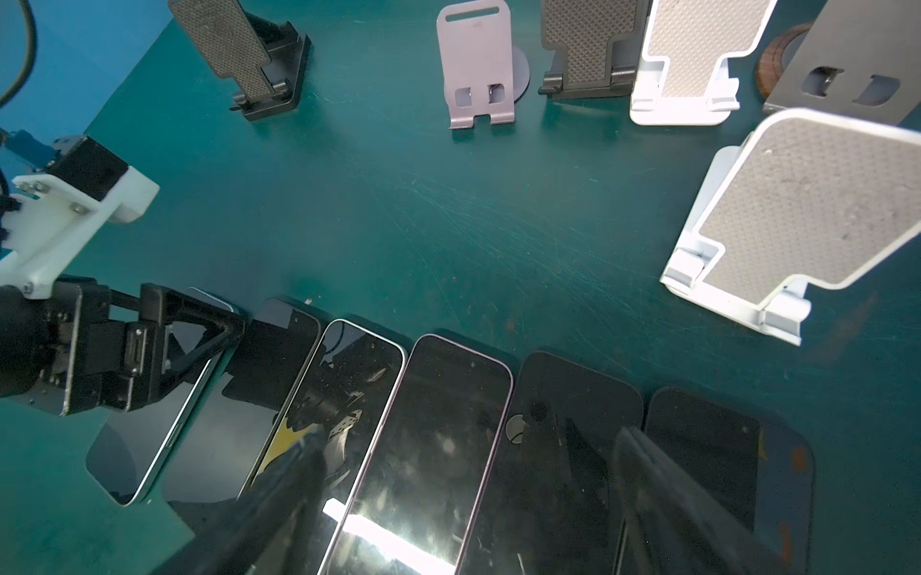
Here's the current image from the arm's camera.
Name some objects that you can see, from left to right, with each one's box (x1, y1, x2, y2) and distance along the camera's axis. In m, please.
black smartphone: [85, 288, 235, 506], 0.255 m
black smartphone: [161, 299, 321, 531], 0.236 m
black smartphone: [257, 319, 407, 573], 0.228 m
black smartphone: [324, 334, 512, 575], 0.193 m
black smartphone: [459, 351, 644, 575], 0.177 m
white phone stand: [630, 0, 777, 126], 0.226 m
black smartphone: [644, 387, 814, 573], 0.162 m
white phone stand: [660, 108, 921, 345], 0.134 m

